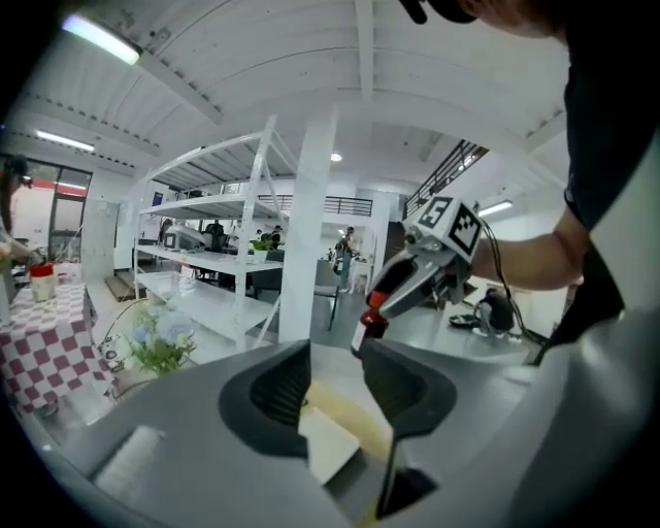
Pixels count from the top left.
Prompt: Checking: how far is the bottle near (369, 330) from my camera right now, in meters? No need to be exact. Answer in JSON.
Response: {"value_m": 0.20}

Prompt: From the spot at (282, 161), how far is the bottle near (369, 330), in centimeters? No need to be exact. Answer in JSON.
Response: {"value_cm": 137}

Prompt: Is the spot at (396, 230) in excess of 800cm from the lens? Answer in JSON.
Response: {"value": false}

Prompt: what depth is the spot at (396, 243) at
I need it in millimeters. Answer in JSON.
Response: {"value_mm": 5134}

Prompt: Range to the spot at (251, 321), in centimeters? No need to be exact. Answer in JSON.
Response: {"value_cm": 103}

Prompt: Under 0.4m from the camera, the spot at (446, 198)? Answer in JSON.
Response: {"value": true}

